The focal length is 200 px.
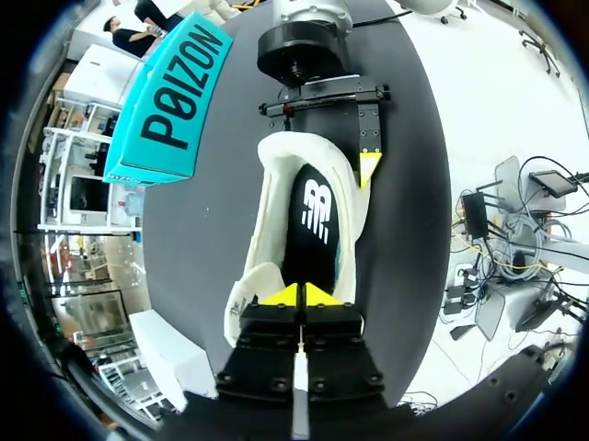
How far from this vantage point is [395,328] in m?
0.182

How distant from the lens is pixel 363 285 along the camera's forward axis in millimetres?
202

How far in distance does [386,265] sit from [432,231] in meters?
0.063

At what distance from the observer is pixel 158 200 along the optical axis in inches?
15.77

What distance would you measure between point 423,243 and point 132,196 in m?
3.018

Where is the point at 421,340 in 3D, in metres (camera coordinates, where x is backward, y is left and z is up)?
(-0.166, -0.150, -0.152)

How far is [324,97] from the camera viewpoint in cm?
16.7

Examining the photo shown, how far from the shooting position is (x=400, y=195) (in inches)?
7.46

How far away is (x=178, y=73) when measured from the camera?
0.242 meters

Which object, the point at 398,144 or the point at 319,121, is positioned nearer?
the point at 398,144

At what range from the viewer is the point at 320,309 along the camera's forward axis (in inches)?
3.28

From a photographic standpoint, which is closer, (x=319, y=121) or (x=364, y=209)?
(x=364, y=209)

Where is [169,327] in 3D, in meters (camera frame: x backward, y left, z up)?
(-0.373, 0.348, -0.301)

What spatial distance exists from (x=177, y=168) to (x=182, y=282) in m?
0.236

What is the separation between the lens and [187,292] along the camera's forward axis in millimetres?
339

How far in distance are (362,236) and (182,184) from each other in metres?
0.355

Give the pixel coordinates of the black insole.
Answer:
(315,215)

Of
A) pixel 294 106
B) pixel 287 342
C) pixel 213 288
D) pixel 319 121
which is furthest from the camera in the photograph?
pixel 213 288
